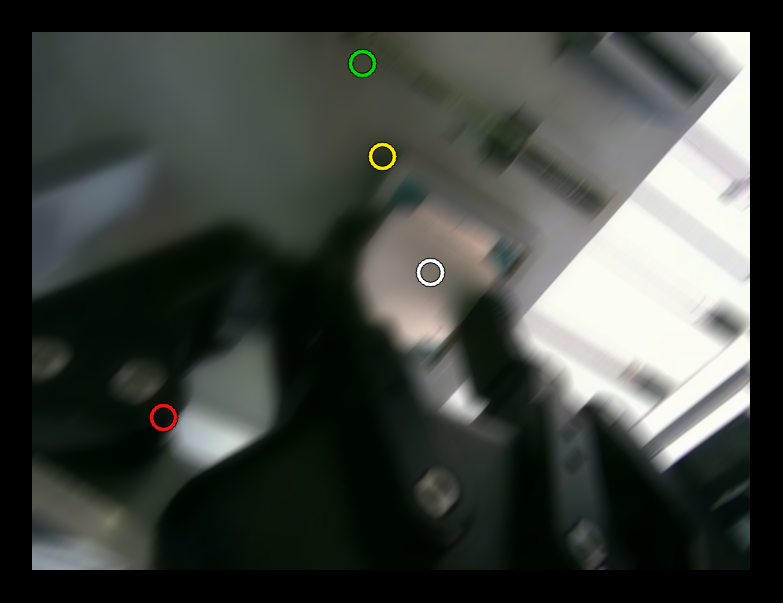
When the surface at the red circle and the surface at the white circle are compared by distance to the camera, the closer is the surface at the red circle.
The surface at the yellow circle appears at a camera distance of 5.7 inches.
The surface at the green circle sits 5.2 inches from the camera.
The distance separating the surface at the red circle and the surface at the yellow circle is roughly 4.3 inches.
